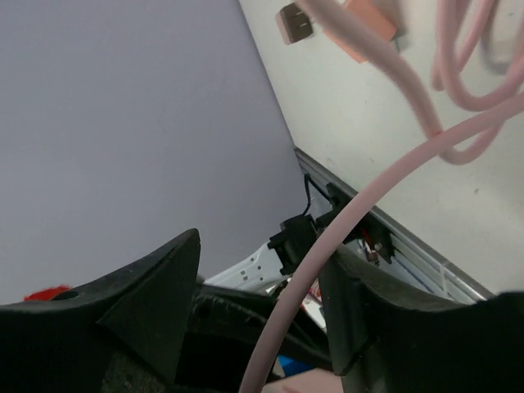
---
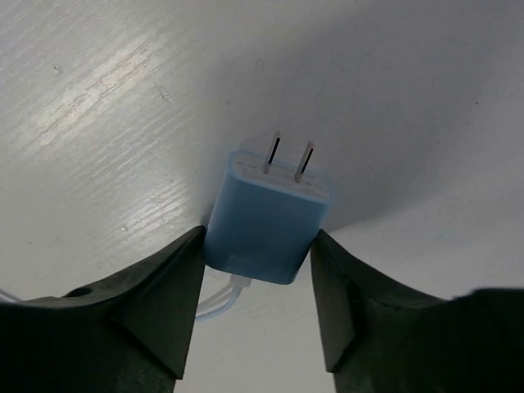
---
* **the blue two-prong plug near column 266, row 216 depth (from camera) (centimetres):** 12.2
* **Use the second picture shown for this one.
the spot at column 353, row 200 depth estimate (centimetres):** 14.7
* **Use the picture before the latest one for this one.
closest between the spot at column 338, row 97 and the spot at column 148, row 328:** spot at column 148, row 328
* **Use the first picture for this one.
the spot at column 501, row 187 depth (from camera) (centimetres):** 21.7
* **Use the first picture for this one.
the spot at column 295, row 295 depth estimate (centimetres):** 11.3
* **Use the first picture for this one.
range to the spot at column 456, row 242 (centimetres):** 30.3
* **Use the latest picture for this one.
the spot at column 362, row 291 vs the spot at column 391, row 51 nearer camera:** spot at column 362, row 291
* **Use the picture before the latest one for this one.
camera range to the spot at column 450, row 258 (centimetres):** 32.7
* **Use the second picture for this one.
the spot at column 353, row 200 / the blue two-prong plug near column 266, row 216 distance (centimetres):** 4.7
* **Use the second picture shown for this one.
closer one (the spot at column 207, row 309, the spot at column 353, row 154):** spot at column 353, row 154
